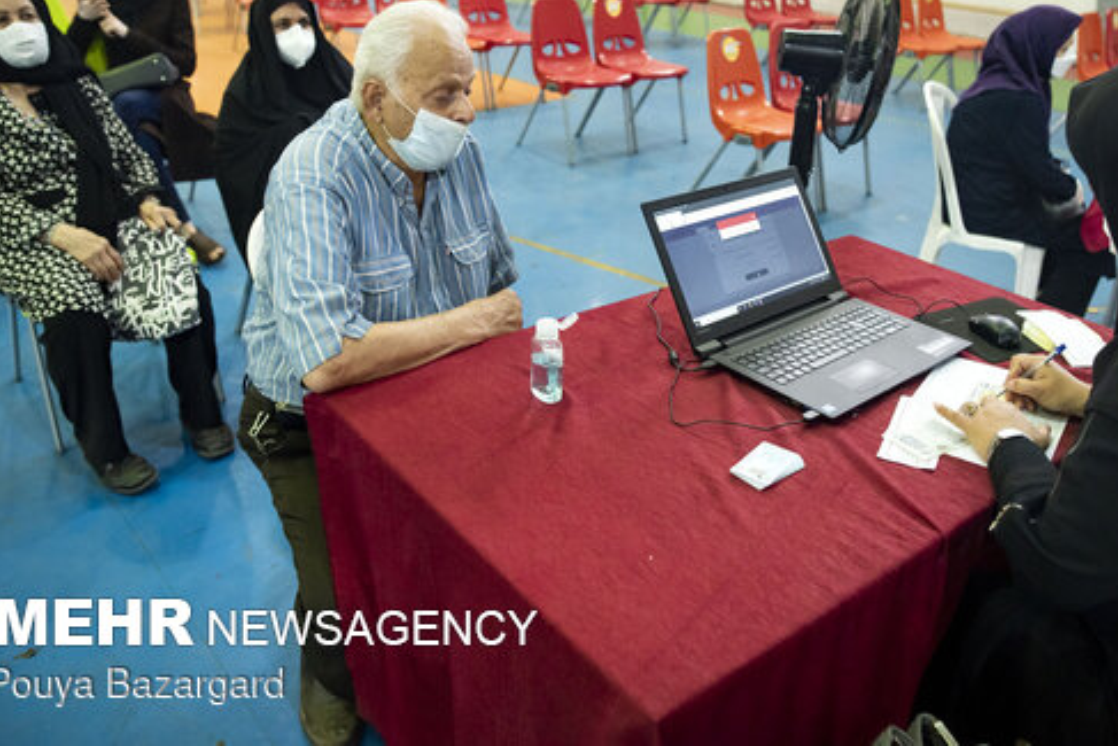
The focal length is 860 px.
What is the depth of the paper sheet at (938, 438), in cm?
143.1
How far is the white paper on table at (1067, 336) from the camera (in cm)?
173.1
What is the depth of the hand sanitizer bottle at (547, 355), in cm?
142.0
